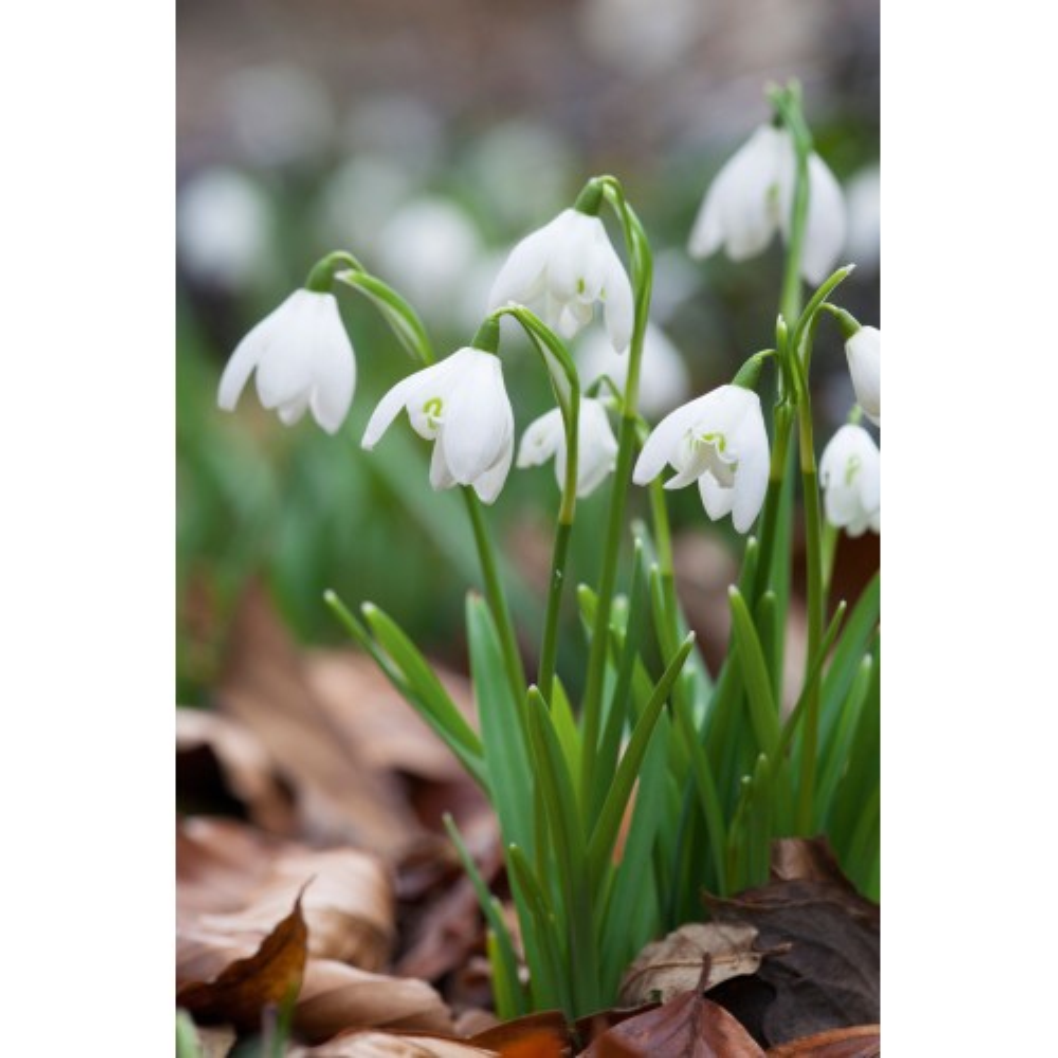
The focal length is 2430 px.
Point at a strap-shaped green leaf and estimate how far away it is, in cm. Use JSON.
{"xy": [631, 769], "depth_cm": 35.6}
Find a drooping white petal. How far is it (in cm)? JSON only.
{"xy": [331, 367], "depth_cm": 36.6}
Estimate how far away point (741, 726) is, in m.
0.382
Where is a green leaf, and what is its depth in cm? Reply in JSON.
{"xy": [566, 849], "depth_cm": 36.7}
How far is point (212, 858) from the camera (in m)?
0.469
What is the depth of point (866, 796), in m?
0.396
